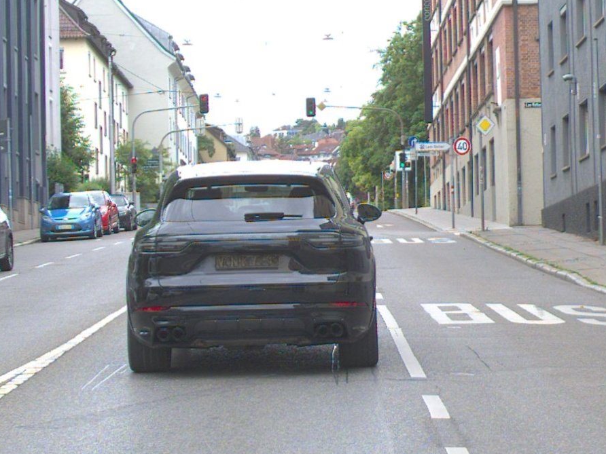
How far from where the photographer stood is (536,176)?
242 ft

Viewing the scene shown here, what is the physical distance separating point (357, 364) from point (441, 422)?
9.88ft

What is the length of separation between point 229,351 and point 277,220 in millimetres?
1049

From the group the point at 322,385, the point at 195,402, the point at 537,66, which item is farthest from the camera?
the point at 537,66

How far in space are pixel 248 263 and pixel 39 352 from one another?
4.61m

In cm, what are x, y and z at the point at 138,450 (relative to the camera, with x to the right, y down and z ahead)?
(-97, 130, 1370)

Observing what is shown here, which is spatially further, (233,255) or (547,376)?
(547,376)

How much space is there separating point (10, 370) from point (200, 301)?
9.39 feet

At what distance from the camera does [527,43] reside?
73876 millimetres

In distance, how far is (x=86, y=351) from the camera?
21.0 meters

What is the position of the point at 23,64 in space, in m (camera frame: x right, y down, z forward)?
(-9.60, -5.55, 80.13)

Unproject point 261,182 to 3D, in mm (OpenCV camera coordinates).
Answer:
(-318, -336, 17669)

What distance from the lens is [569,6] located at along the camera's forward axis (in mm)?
60359

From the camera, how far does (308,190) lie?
57.8 ft

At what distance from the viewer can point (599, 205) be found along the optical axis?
53922 mm

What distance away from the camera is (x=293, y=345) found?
56.8ft

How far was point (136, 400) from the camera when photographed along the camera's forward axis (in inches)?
656

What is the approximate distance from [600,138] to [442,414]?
1541 inches

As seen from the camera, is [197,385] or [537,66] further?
[537,66]

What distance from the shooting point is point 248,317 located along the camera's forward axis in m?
17.3

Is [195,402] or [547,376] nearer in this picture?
[195,402]

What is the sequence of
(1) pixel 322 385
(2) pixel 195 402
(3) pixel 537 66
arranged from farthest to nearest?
(3) pixel 537 66, (1) pixel 322 385, (2) pixel 195 402

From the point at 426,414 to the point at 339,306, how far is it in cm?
207
